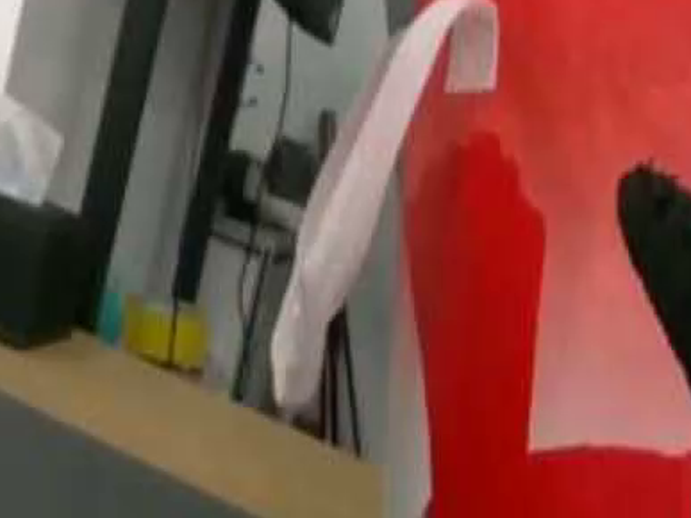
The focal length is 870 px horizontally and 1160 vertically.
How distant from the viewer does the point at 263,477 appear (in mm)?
690

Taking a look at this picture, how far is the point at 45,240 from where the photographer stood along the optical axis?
2.512 ft

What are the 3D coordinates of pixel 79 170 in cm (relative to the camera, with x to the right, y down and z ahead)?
(-37.3, -9.3, 117.5)

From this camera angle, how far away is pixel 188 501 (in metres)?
0.554

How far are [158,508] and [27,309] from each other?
0.300 m

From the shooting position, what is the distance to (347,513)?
0.694 metres

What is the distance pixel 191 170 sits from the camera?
5.037 ft

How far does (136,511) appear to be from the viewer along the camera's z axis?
50.7cm

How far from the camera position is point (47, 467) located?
51.2 centimetres

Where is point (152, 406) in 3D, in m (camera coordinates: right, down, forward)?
(-0.172, 0.097, 0.759)

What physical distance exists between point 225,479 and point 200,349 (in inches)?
22.58

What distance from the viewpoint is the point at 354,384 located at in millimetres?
2775

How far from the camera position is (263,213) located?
7.593 ft

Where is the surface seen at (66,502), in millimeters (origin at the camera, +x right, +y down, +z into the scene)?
(-158, 104, 480)
